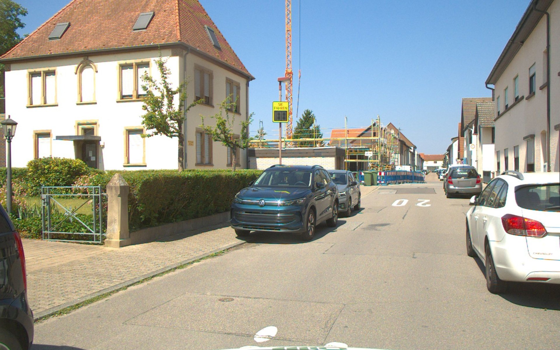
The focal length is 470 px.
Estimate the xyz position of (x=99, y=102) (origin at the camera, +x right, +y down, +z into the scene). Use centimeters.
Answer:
(-1043, -371, 2647)

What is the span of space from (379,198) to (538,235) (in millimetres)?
19500

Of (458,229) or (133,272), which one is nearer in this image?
(133,272)

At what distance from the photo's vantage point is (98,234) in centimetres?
917

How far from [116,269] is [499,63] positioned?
83.8ft

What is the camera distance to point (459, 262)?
804 centimetres

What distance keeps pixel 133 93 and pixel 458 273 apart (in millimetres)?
22402

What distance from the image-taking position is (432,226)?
12.8m

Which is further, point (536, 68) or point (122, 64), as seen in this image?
point (122, 64)

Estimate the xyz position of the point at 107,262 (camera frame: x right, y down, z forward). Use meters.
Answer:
(-2.95, 1.43, 7.85)

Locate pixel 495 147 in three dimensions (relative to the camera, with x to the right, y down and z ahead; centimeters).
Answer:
(1457, -165, 3255)

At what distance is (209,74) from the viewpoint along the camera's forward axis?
1124 inches

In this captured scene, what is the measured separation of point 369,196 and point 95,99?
16.3 metres

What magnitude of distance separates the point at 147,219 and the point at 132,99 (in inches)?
676

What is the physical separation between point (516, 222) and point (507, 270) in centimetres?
55

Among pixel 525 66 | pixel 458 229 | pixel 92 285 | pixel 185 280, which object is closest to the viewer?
pixel 92 285

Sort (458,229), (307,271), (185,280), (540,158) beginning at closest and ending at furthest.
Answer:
(185,280), (307,271), (458,229), (540,158)

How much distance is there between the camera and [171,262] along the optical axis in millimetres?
8102

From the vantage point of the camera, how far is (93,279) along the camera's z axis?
6.69m

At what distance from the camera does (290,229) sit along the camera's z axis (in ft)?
33.2

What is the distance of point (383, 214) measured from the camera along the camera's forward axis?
1615 centimetres

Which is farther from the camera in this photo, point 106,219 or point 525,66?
point 525,66

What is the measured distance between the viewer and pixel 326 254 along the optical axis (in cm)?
888
